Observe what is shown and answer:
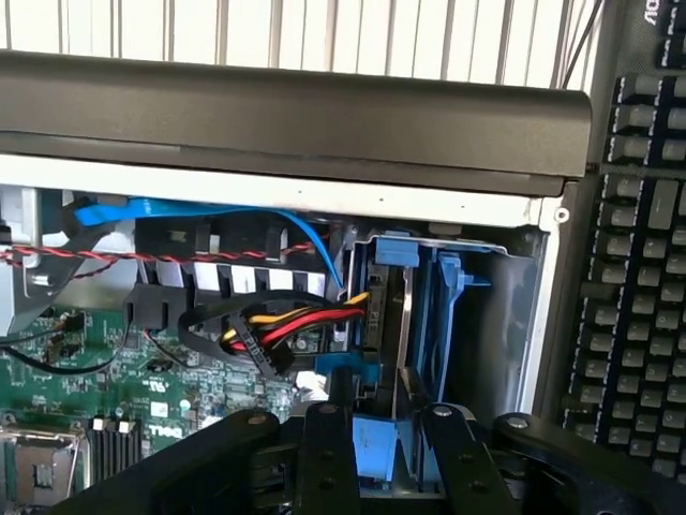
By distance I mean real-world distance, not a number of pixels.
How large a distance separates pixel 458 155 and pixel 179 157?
9.7cm

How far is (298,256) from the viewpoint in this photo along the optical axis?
220 mm

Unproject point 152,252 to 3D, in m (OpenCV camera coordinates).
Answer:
(-0.102, -0.005, 0.225)

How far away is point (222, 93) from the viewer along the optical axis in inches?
5.66

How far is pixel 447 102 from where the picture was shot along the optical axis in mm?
141

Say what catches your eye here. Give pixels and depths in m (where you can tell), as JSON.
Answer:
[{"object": "coloured power cables", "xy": [295, 319]}, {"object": "disk", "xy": [405, 321], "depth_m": 0.176}, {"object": "keyboard", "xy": [643, 268], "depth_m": 0.277}]

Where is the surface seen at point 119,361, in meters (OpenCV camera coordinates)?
(-0.175, 0.077, 0.328)

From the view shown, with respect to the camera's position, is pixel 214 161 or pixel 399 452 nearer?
pixel 214 161

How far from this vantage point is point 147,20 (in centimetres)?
30.9

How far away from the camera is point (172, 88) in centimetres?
14.5

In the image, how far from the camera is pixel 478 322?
0.21 meters

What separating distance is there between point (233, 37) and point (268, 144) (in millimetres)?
214

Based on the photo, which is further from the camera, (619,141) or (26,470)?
(26,470)

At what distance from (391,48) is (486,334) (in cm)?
21.5

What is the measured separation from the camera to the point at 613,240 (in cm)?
27.6

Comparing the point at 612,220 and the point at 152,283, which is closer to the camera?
the point at 152,283

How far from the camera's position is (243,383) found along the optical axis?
0.33 m

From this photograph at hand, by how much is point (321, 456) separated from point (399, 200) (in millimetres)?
89
